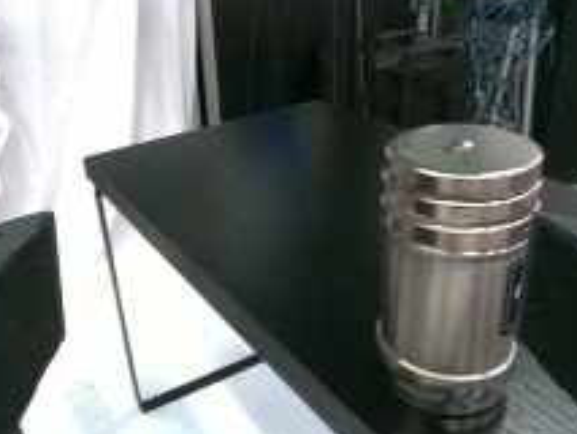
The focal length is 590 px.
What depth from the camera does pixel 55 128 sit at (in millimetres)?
1786

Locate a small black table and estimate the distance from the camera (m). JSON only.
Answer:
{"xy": [272, 191], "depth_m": 0.336}

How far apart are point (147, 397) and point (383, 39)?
6.260ft

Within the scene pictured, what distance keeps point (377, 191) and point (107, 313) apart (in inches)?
14.67

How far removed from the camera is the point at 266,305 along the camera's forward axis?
0.236 meters

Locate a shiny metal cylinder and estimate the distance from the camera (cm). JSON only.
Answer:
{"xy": [459, 267], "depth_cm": 16.0}

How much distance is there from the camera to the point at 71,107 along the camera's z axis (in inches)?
70.95

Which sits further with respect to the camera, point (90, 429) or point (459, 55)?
point (459, 55)

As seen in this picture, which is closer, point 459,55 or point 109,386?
point 109,386

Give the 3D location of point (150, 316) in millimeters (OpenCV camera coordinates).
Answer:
(-142, 101, 593)

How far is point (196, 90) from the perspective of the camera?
1.994m

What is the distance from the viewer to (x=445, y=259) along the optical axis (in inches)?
6.29

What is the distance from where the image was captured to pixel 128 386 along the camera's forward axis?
50.2 cm

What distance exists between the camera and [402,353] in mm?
180

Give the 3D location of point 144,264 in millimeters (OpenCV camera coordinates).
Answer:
(-170, 56, 683)

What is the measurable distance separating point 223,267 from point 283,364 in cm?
6.4

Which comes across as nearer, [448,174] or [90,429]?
[448,174]

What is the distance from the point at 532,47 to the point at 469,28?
0.234m

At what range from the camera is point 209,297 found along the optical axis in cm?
25.9
